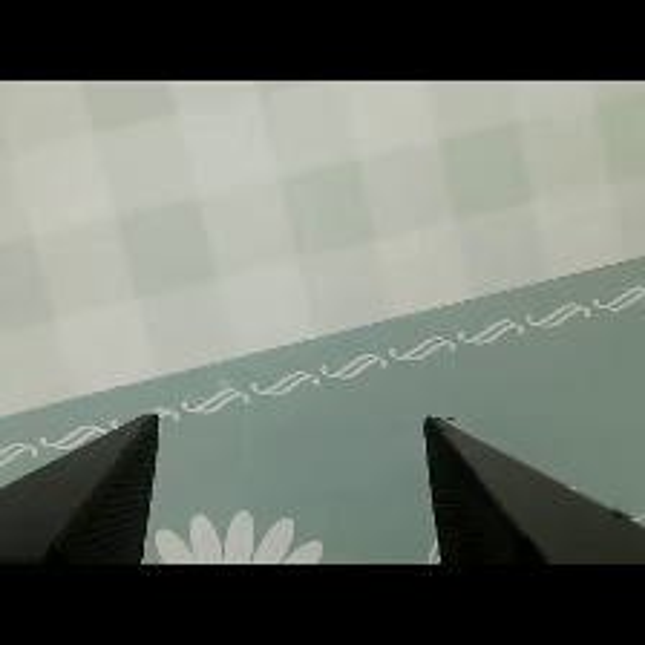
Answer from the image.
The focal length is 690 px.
depth of the spot at (191, 128)
(a) 318 millimetres
(b) 170 millimetres
-> a
From the camera, how far is the spot at (211, 306)?
(a) 329 millimetres
(b) 151 millimetres
-> a
How far does the camera sit from the spot at (531, 378)?
(a) 849 millimetres
(b) 542 millimetres
(c) 346 millimetres
(d) 1329 millimetres
-> c
how far away is the spot at (283, 286) from the camera in this shot
(a) 209 millimetres
(b) 331 millimetres
-> b
Find the depth of the spot at (283, 240).
(a) 195 millimetres
(b) 328 millimetres
-> b
Find the distance between the spot at (292, 505) and the camera.
(a) 227 millimetres
(b) 150 millimetres
(c) 520 millimetres
(d) 344 millimetres
-> d
Could you work out the distance between the spot at (292, 505) and the spot at (531, 378)?
(a) 265 millimetres
(b) 135 millimetres
-> b
How far apart are the spot at (283, 240) and the spot at (211, 306) in real space, point to point?
(a) 46 millimetres
(b) 102 millimetres
(c) 225 millimetres
(d) 21 millimetres
-> a
